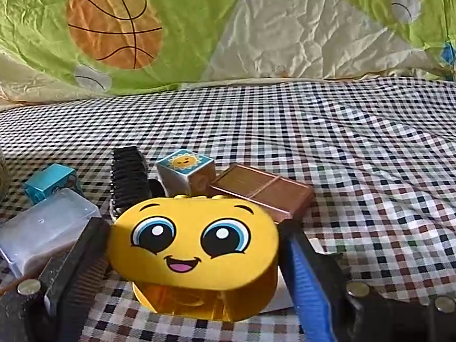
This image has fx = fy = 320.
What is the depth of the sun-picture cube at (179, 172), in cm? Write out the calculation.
True size ≈ 4.6 cm
Endpoints: (158, 174), (215, 170)
Size in pixels = √((215 − 158)² + (174 − 170)²) = 57 px
Depth = focal length × true size / size in pixels = 320 × 4.6 / 57 = 25.8 cm
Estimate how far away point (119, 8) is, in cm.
46.1
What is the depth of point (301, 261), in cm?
8.9
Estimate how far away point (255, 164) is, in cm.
29.8
